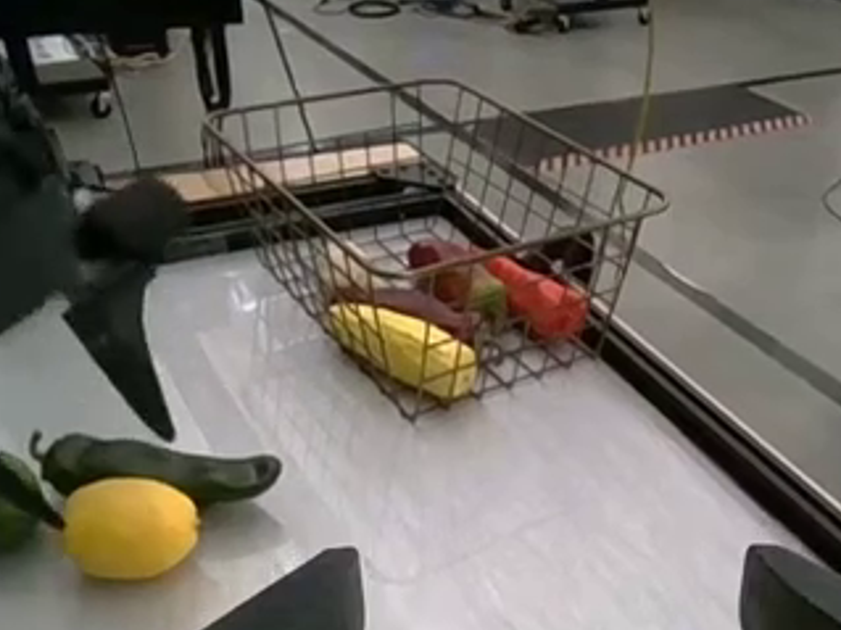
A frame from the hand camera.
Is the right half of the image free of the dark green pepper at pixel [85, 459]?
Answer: yes
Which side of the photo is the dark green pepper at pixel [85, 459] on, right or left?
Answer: left
